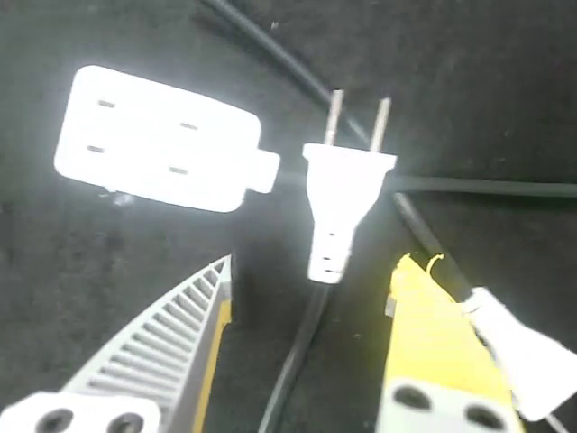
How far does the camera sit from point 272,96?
0.428ft

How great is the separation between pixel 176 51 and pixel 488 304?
0.123 metres

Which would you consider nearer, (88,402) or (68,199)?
(88,402)

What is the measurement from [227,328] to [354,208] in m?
0.056

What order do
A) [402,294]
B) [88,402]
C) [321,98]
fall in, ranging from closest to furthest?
[88,402] < [402,294] < [321,98]

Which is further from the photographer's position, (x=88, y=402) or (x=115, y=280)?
(x=115, y=280)

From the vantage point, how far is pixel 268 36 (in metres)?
0.127

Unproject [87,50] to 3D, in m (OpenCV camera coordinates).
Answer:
(-0.062, -0.052, 0.134)

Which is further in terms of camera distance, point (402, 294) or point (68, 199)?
point (68, 199)

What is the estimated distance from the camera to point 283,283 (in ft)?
0.433

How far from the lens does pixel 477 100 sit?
12.7 centimetres

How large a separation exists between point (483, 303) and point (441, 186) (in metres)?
0.037

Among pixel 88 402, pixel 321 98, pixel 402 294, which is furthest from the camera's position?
pixel 321 98

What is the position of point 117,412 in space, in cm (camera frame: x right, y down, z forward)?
(-2.7, 3.4, 6.9)

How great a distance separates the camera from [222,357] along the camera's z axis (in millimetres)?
132

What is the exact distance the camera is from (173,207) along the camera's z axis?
13.3 cm

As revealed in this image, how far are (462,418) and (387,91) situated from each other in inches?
3.65

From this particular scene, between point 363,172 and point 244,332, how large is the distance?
0.207ft

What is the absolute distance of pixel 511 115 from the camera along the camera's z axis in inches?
4.97

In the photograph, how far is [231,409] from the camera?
13.1 cm

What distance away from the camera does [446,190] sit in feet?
0.416

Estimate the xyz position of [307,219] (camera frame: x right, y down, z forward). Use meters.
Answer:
(0.010, 0.003, 0.131)

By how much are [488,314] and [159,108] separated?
4.42 inches
